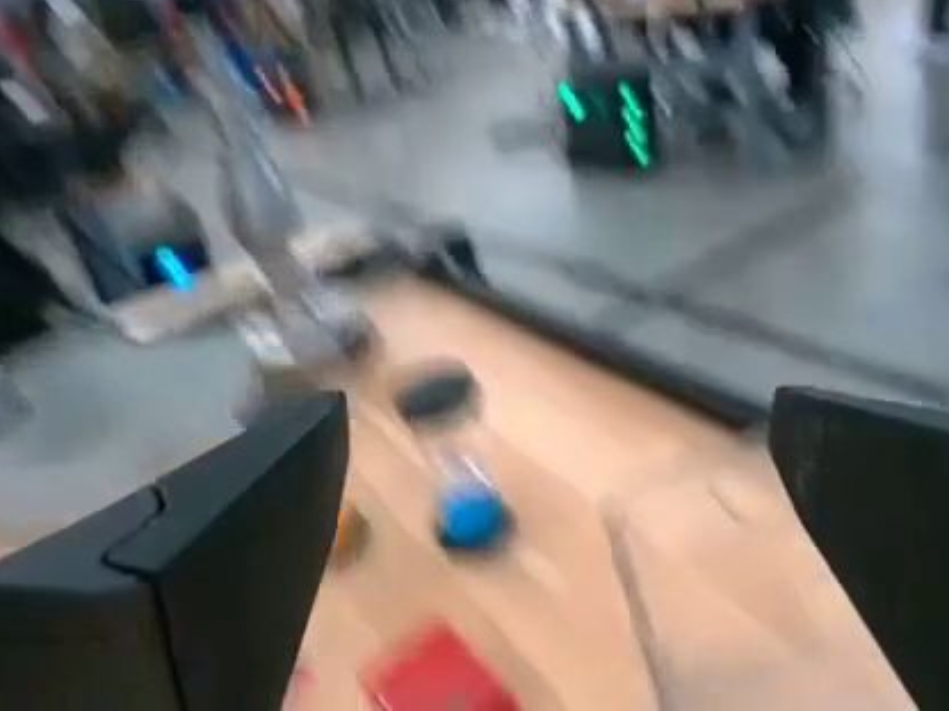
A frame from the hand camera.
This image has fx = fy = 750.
In standard image coordinates, where y grows downward, which of the dark round cap at pixel x=439, y=390 or the red charger block at pixel x=434, y=677 has the smaller y value? -> the dark round cap
Answer false or true: in the wrist camera view, the gripper is to the right of the dark round cap at pixel x=439, y=390. -> true
